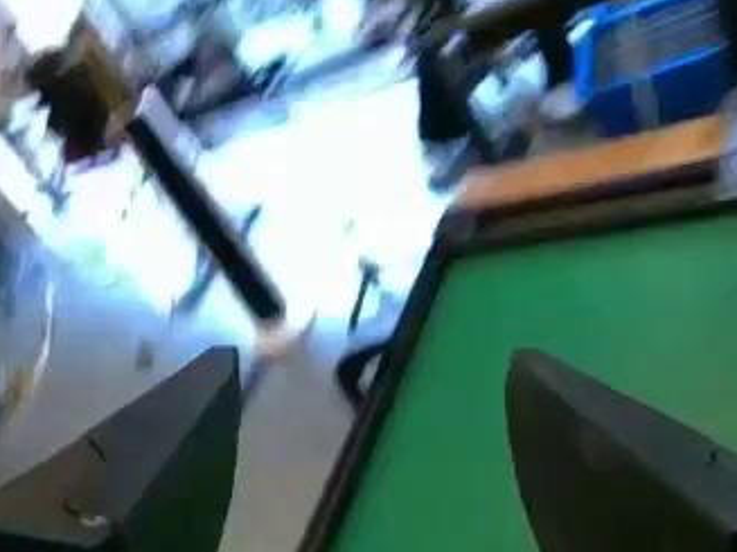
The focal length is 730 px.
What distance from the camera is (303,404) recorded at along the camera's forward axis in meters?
2.25

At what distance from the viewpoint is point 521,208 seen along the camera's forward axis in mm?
875

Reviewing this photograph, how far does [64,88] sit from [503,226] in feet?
6.74

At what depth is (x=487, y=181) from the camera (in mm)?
967

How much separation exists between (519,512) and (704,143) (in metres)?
0.47

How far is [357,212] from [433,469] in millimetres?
2415

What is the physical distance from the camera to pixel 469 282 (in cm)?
82.2

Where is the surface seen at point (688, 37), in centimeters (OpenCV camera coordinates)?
(43.3, -32.7, 103.7)

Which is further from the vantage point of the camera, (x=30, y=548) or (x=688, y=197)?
(x=688, y=197)

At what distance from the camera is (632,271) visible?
2.367 feet

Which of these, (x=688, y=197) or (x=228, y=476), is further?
(x=688, y=197)

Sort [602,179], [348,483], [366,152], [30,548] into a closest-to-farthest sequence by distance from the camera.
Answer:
[30,548], [348,483], [602,179], [366,152]

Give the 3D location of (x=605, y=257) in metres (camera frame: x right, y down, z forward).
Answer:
(0.233, -0.018, 0.755)

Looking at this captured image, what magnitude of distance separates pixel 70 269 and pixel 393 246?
2316mm

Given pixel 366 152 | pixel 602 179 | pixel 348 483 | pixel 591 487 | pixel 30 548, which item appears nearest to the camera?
pixel 30 548

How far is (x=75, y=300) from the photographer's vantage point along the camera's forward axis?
12.131ft

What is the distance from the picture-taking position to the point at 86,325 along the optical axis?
3.41m

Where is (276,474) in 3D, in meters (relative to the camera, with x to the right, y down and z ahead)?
(-0.267, 0.562, 2.066)

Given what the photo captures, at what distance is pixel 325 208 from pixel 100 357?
1178 millimetres

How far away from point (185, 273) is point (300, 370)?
112.5 cm

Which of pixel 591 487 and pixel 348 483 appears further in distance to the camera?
pixel 348 483

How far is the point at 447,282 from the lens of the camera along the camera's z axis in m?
0.84

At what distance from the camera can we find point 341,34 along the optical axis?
252.9 cm
